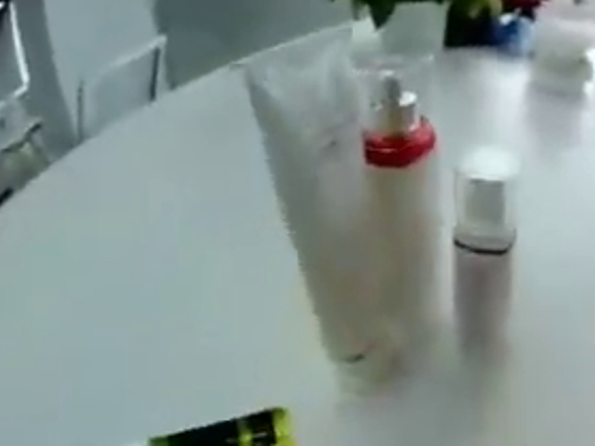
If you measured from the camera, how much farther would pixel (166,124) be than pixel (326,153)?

Approx. 687 mm

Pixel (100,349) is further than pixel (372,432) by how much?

Approx. 126 mm

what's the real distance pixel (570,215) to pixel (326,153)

Approx. 278 mm

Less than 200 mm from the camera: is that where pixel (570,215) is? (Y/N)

N

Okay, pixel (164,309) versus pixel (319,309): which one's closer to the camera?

Pixel (319,309)

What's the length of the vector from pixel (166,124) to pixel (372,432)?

Approx. 780 mm

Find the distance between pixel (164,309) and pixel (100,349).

Approx. 68 mm

